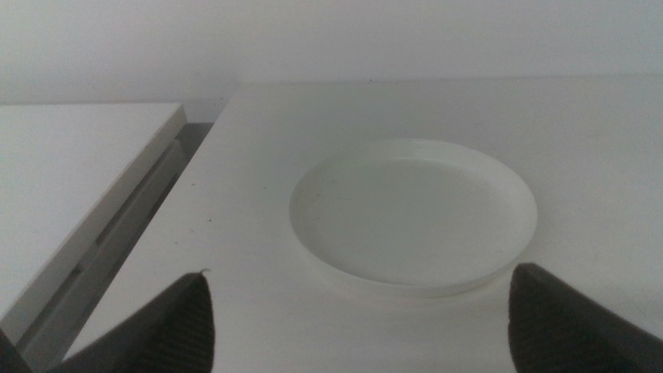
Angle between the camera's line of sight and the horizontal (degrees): 35
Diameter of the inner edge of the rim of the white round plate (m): 0.177
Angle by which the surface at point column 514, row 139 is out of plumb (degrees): 90
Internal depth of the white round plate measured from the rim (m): 0.015
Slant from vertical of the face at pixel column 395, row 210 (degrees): 89
